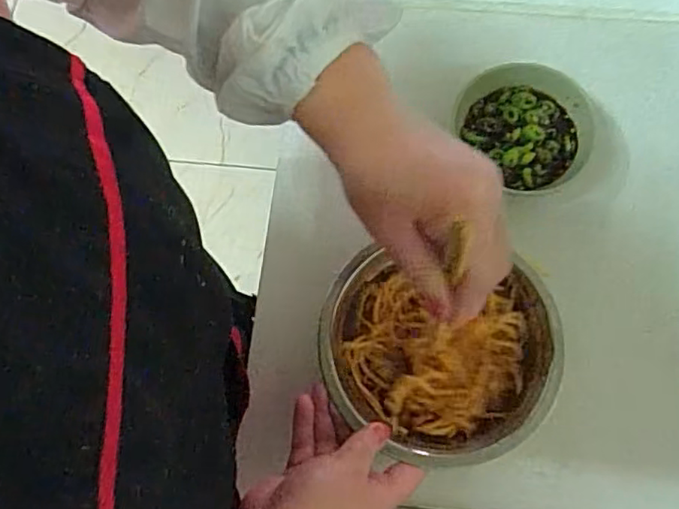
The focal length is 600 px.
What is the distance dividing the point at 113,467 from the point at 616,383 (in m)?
0.41

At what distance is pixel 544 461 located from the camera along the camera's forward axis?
1.531ft

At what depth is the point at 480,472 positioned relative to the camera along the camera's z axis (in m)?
0.47

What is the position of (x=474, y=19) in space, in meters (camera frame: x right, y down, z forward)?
(0.127, -0.222, 0.570)

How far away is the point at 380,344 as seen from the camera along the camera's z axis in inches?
18.30

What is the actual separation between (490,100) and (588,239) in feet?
0.47

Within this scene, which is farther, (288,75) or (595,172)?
(595,172)

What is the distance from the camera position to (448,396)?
442 millimetres

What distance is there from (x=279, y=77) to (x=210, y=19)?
42 millimetres

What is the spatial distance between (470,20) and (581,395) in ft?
1.15

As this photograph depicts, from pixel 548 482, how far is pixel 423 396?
0.12 meters

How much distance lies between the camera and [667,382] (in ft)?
1.57

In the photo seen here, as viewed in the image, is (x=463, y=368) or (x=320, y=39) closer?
(x=320, y=39)

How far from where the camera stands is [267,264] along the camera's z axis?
559 mm

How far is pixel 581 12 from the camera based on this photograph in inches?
22.14

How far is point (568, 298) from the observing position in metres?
0.50

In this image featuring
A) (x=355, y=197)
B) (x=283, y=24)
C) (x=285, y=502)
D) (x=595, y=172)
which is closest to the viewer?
(x=283, y=24)

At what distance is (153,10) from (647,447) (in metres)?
0.46

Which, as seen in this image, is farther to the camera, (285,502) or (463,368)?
(463,368)

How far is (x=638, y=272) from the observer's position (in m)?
0.51

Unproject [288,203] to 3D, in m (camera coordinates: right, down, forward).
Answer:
(-0.047, -0.047, 0.550)

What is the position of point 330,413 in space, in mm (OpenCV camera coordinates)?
(-6, 115, 435)

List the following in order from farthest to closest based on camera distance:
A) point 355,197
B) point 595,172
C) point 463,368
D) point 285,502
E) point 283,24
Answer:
point 595,172 → point 463,368 → point 285,502 → point 355,197 → point 283,24
